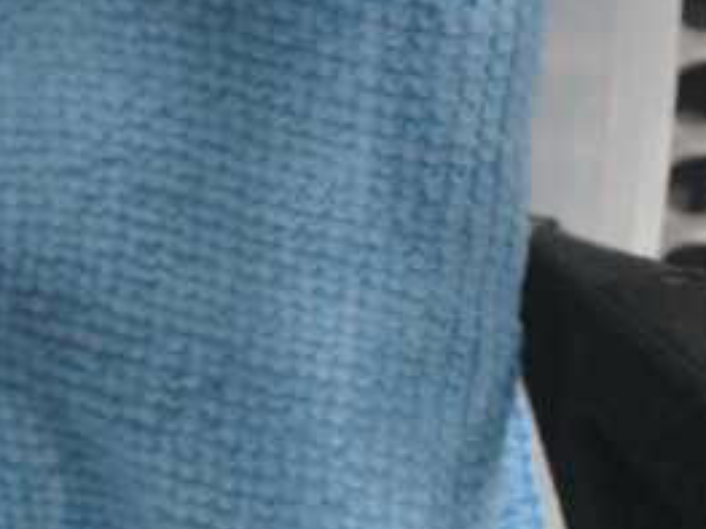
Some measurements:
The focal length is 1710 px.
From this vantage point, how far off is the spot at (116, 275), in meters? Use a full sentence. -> The picture puts the spot at (116, 275) at a depth of 0.161 metres.
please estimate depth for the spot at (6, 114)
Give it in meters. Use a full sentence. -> Measured from the camera, the spot at (6, 114) is 0.159 metres away.
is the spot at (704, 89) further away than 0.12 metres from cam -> yes
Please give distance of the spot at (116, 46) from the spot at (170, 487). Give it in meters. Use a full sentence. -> A straight line from the spot at (116, 46) to the spot at (170, 487) would be 0.042 metres long.
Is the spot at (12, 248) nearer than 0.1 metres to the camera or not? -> no
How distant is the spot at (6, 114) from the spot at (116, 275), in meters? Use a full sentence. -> As the crow flies, the spot at (116, 275) to the spot at (6, 114) is 0.018 metres.
